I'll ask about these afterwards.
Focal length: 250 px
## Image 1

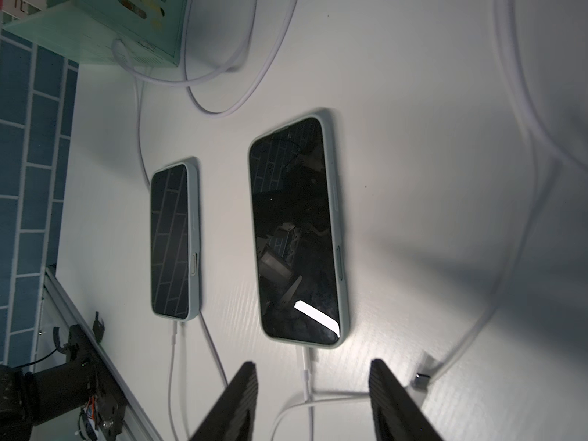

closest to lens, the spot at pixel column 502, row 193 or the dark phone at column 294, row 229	the spot at pixel column 502, row 193
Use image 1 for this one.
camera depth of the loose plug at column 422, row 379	5 inches
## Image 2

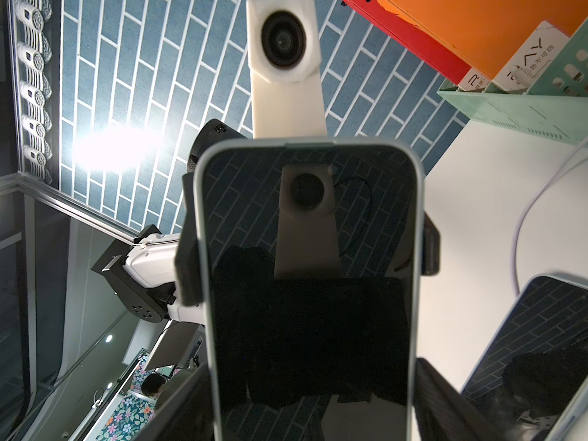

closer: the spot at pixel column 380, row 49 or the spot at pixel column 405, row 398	the spot at pixel column 405, row 398
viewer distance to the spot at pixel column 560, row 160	10 inches
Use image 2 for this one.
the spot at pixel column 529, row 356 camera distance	8 inches
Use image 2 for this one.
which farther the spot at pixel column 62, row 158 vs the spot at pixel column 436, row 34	the spot at pixel column 62, row 158
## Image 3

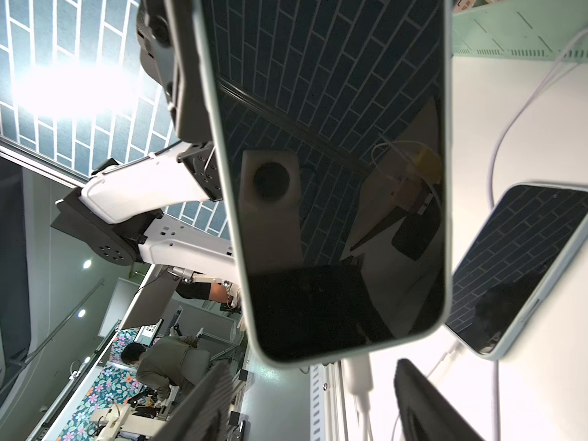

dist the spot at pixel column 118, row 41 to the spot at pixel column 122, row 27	1 inch
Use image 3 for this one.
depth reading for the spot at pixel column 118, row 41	20 inches
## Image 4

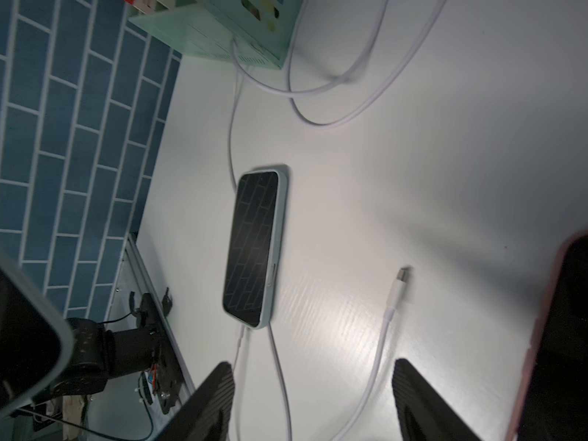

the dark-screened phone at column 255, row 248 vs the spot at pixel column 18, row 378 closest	the spot at pixel column 18, row 378
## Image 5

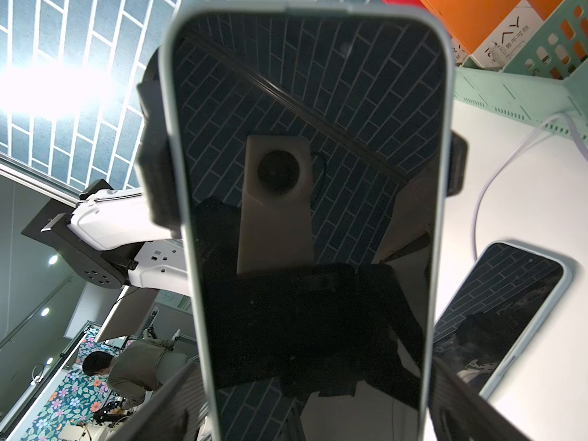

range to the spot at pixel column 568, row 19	9 inches
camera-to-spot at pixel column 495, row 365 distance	8 inches
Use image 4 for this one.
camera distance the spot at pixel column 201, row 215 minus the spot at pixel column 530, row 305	10 inches
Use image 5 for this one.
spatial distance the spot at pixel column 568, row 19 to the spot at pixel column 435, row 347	13 inches
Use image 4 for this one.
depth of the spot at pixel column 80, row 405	26 inches
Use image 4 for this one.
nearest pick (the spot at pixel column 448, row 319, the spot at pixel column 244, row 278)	the spot at pixel column 448, row 319
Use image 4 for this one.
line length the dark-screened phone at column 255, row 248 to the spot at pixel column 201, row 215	6 inches
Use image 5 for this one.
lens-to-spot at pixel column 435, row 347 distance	10 inches
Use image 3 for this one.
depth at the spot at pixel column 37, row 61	21 inches
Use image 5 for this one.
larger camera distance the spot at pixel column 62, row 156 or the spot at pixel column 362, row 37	the spot at pixel column 62, row 156
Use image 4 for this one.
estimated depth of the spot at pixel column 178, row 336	15 inches
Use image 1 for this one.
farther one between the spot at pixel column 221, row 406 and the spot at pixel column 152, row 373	the spot at pixel column 152, row 373
